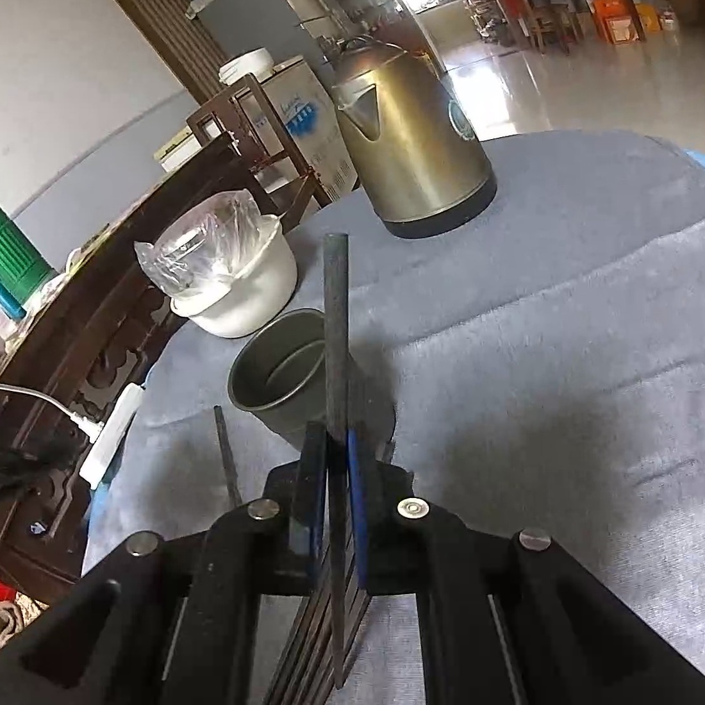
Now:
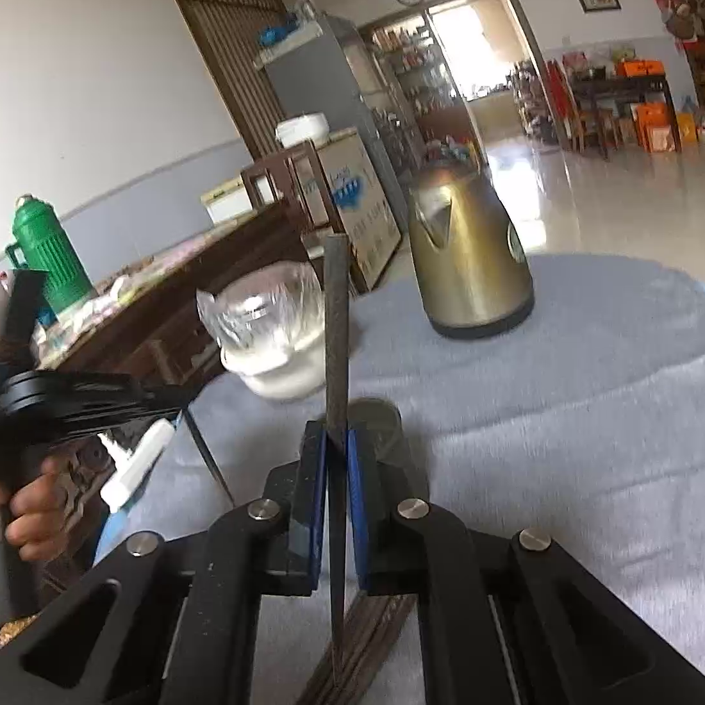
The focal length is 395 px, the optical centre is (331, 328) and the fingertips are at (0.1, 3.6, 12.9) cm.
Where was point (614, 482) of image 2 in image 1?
[614, 378]
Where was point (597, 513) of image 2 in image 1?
[597, 419]
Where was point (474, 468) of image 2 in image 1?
[444, 378]
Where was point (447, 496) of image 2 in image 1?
[416, 416]
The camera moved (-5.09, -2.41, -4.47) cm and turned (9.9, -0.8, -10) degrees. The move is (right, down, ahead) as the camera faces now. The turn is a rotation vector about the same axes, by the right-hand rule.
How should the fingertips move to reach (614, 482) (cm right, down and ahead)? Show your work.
In image 1: (614, 378)
Lens distortion: too large to triangulate
Estimated depth ≈ 24.1 cm
Right of the camera ≈ 23.0 cm
Down from the camera ≈ 12.4 cm
Offset = (right, down, depth) − fingertips = (23.0, 12.4, 24.1) − (0.1, 3.6, 12.9) = (22.9, 8.8, 11.2) cm
Between the fingers? no
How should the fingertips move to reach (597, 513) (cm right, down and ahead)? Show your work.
In image 1: (597, 419)
Lens distortion: too large to triangulate
Estimated depth ≈ 22.9 cm
Right of the camera ≈ 20.5 cm
Down from the camera ≈ 14.3 cm
Offset = (right, down, depth) − fingertips = (20.5, 14.3, 22.9) − (0.1, 3.6, 12.9) = (20.4, 10.7, 10.0) cm
Between the fingers? no
